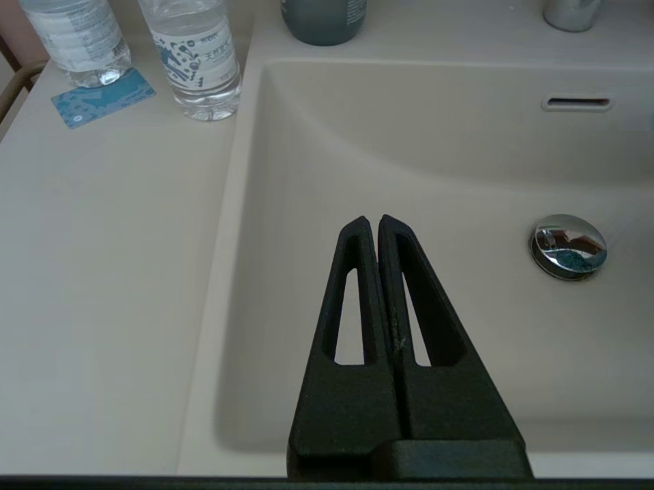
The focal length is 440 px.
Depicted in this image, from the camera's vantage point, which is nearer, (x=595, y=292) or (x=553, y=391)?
(x=553, y=391)

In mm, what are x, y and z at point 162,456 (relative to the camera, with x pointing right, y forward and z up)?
(-99, 262, -127)

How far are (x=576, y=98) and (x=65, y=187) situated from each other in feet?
1.528

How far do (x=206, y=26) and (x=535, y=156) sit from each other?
13.09 inches

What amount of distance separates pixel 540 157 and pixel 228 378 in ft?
1.237

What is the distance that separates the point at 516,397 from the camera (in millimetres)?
344

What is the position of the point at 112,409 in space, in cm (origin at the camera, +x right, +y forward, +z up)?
(-13.6, 27.9, -10.5)

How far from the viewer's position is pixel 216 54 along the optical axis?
37.5cm

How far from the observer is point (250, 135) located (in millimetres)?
335

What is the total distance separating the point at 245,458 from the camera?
20.8 centimetres

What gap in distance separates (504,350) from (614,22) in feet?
1.103

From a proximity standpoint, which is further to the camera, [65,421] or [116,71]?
[116,71]

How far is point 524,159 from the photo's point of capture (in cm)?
44.8

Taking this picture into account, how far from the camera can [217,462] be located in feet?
0.677

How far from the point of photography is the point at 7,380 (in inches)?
11.40

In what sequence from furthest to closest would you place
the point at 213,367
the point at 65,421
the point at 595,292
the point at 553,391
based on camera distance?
1. the point at 595,292
2. the point at 553,391
3. the point at 65,421
4. the point at 213,367

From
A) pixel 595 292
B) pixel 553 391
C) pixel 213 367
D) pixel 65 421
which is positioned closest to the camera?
pixel 213 367

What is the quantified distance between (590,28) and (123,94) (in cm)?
46.1

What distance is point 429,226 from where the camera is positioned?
438 millimetres

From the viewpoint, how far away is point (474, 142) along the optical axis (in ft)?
1.438

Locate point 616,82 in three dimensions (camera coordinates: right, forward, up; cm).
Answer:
(26.4, 39.6, 14.8)

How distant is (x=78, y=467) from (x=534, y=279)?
386 mm

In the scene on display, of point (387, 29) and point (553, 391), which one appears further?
point (387, 29)
